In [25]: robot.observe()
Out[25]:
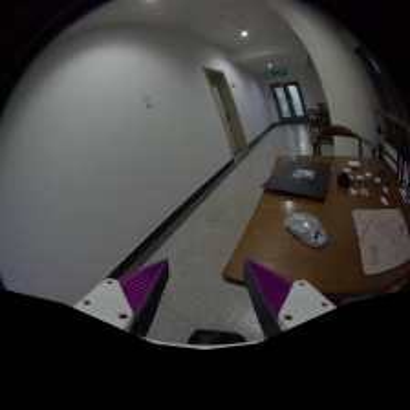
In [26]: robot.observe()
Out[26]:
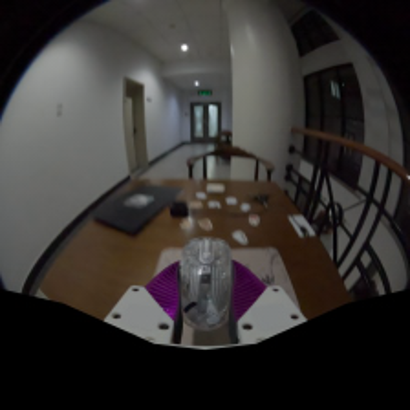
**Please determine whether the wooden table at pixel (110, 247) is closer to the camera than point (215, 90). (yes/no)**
yes

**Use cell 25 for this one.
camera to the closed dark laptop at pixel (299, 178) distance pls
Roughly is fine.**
51 centimetres

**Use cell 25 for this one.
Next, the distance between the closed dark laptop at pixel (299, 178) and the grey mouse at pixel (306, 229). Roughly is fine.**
28 centimetres

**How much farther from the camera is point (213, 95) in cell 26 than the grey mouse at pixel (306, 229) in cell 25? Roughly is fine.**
547 centimetres

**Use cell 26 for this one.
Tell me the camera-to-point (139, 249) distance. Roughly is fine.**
35 centimetres

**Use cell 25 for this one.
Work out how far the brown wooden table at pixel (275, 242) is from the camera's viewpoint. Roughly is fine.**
34 centimetres

